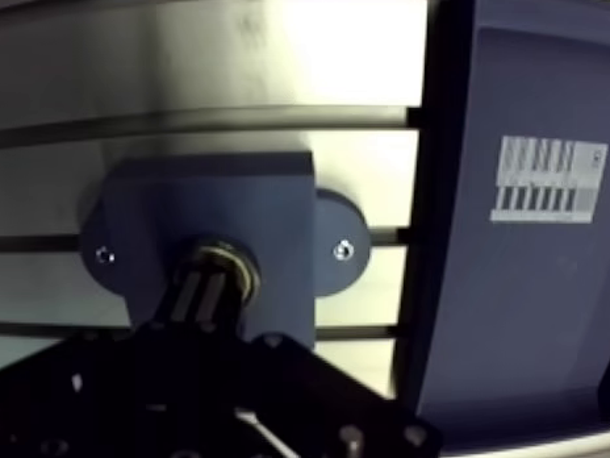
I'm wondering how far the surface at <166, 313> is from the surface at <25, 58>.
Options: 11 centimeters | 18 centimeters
11 centimeters
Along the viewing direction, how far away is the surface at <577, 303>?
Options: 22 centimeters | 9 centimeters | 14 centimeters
22 centimeters
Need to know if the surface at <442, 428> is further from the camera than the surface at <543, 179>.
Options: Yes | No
Yes
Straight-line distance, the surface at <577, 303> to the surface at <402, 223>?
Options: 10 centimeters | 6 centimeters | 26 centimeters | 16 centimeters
10 centimeters
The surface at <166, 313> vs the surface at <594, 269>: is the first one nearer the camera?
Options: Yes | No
Yes
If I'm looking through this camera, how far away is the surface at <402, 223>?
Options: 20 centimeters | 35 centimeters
20 centimeters
